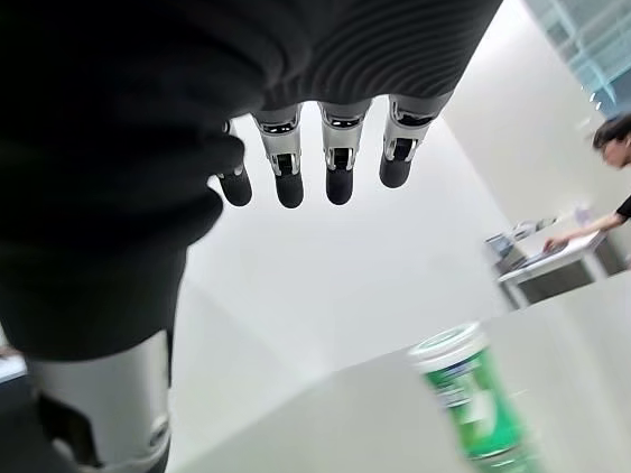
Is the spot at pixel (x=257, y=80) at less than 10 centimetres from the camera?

Yes.

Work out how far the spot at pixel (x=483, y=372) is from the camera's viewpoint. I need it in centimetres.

25.9 centimetres.

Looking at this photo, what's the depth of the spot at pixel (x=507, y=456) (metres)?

0.239 metres.

